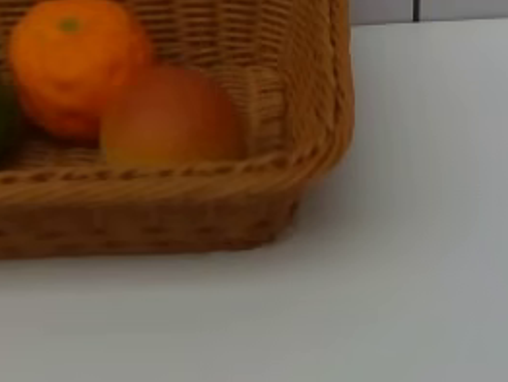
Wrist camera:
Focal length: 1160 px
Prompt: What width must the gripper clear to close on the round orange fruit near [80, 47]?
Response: I'd put it at 6.0 cm.

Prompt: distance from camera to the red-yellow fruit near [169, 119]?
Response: Its depth is about 51.9 cm.

